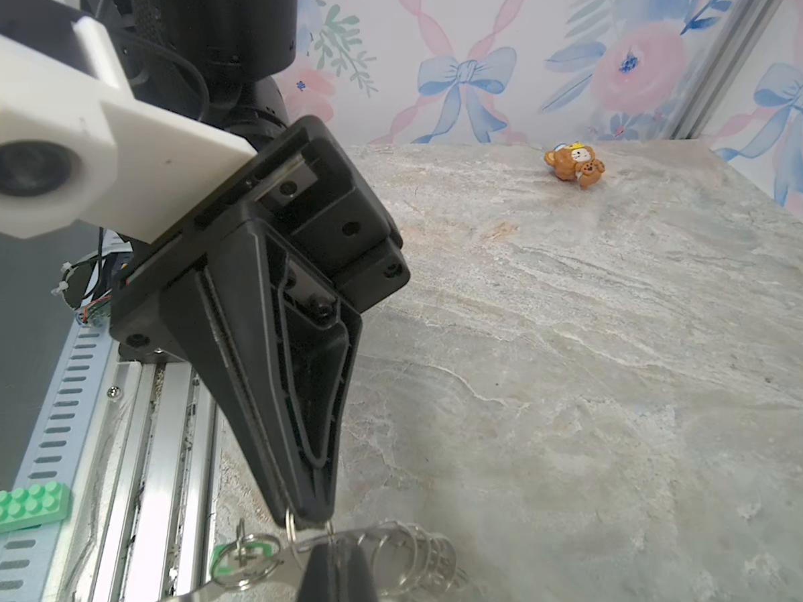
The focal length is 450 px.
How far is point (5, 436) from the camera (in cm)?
33.8
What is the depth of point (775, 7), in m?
0.62
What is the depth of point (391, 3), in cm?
59.3
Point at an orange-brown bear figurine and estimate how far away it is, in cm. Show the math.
Position in the image: (573, 160)
Endpoints: (560, 144), (592, 184)
Size in the image = √((592 − 560)² + (184 − 144)²) = 51 px
Actual size ≈ 6.4 cm
Depth = focal length × actual size ÷ size in the image = 450 × 6.4 ÷ 51 = 56.5 cm
